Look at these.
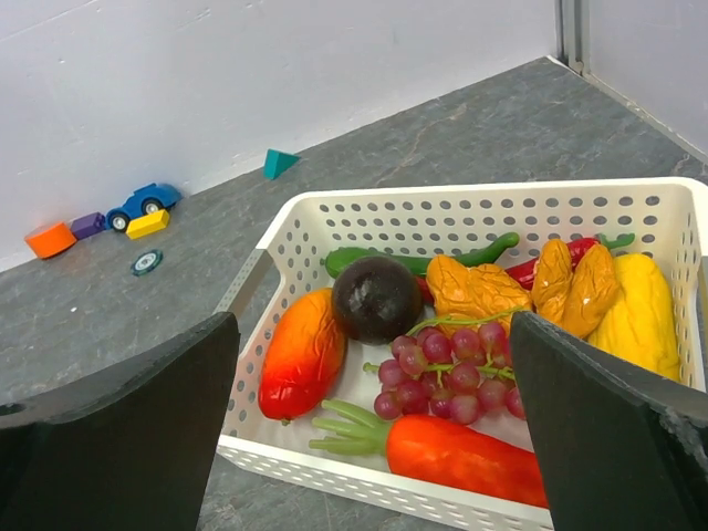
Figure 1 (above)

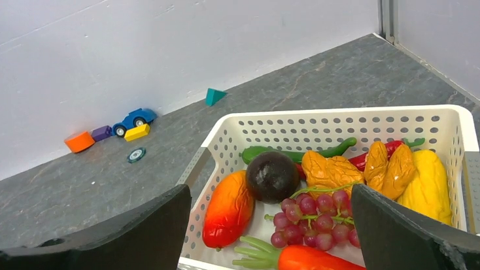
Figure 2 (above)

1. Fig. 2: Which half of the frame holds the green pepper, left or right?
right
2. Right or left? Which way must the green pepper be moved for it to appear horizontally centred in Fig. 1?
left
